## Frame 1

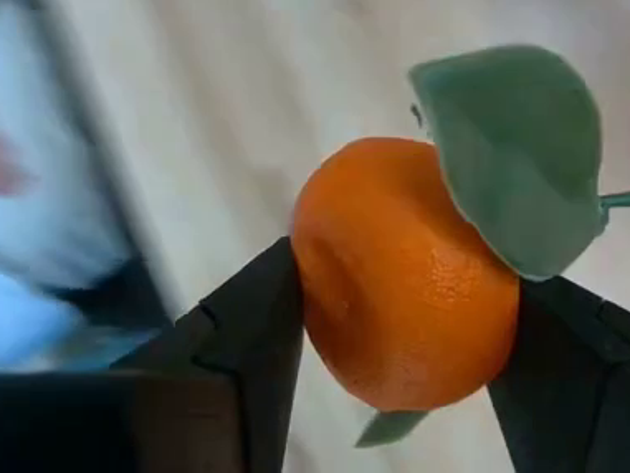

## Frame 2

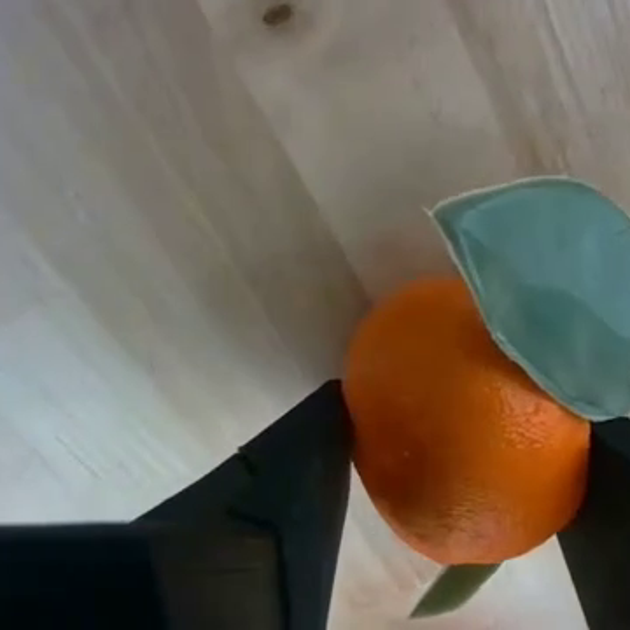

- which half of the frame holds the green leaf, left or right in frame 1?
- Right
